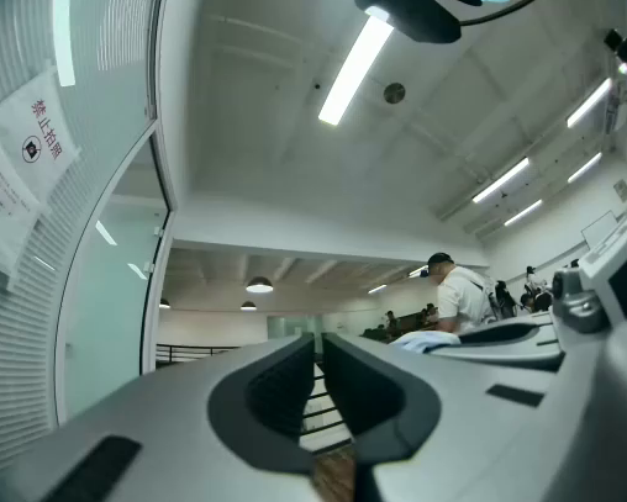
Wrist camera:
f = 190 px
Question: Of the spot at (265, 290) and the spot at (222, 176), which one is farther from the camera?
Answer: spot at (265, 290)

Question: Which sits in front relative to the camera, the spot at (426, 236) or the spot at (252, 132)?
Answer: spot at (252, 132)

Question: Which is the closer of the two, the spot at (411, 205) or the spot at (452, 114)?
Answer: spot at (452, 114)

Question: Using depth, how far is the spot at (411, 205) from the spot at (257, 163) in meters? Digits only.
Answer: 3.33

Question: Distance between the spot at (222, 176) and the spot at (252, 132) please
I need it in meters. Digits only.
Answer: 0.74

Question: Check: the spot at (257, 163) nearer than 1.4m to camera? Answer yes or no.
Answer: No.

